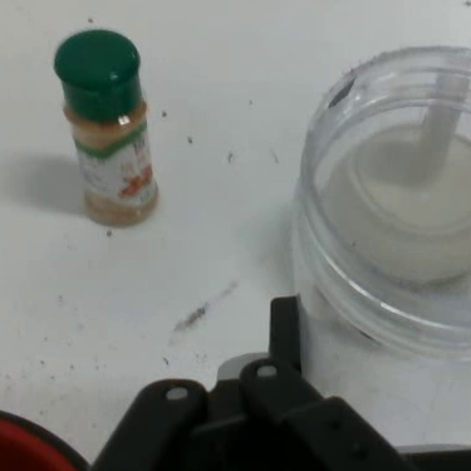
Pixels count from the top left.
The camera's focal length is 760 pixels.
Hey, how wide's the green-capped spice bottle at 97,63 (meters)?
0.033 m, roughly.

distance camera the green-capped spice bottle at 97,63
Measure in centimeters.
Depth: 32.4 cm.

